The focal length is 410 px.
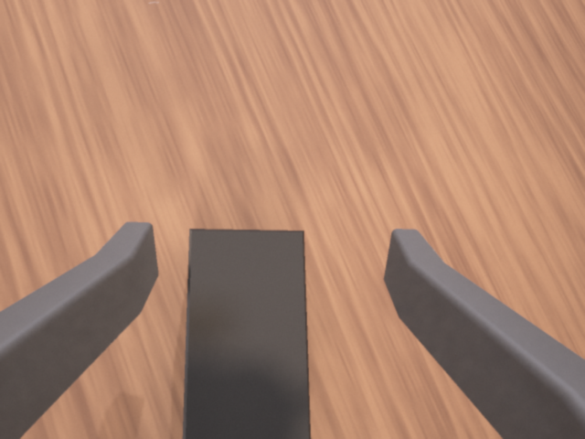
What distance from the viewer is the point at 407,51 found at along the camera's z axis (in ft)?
0.672

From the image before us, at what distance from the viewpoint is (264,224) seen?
17.0 cm

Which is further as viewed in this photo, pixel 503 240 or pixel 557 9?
pixel 557 9

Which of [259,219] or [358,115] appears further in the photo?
[358,115]

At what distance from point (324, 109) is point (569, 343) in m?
0.152

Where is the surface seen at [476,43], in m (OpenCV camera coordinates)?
(0.096, -0.091, 0.215)

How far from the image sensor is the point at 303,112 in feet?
0.608

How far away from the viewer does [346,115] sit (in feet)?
0.622

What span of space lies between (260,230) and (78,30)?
119mm

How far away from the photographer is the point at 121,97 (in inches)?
6.70

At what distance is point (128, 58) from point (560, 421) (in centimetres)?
18.6

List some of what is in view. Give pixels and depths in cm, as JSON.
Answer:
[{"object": "block", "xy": [246, 336], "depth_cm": 13.1}]

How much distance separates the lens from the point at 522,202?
19.8 centimetres

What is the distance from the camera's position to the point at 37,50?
16.8 centimetres

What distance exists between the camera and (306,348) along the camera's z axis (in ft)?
0.439

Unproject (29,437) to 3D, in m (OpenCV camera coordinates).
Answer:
(-0.087, 0.072, 0.137)

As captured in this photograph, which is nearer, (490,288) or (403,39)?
(490,288)
